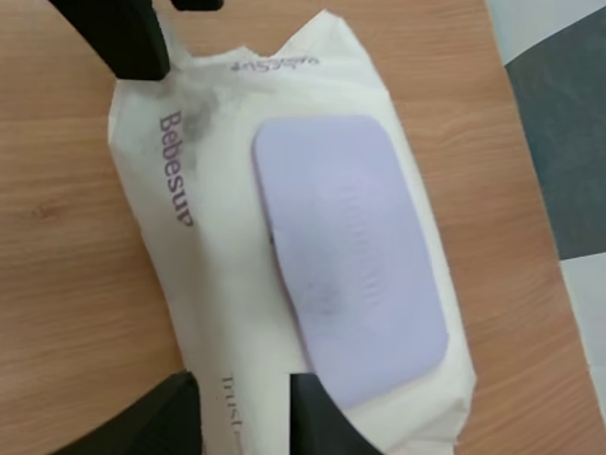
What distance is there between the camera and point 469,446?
291mm

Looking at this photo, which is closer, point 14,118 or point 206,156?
point 206,156

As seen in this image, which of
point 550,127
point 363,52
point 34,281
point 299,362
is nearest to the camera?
point 299,362

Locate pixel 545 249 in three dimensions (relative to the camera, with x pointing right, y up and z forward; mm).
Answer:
(178, -17, 359)

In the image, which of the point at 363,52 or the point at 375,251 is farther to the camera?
the point at 363,52

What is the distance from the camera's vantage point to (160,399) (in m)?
0.097

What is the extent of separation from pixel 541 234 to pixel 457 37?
15.6cm

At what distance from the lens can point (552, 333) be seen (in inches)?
13.53

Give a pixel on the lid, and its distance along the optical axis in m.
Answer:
(350, 258), 0.190 m

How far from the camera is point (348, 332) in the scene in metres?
0.183

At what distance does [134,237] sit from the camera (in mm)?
231

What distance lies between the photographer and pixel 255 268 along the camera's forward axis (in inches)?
7.04

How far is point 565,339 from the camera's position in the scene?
1.145 ft

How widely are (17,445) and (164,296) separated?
8.4 cm

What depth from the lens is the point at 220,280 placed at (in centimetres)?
17.8

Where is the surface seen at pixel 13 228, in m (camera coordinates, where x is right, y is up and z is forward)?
(-0.124, 0.000, 0.209)

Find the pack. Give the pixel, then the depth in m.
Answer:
[203,240], 0.180 m

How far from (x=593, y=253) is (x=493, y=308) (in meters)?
0.089

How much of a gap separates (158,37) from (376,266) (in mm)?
114
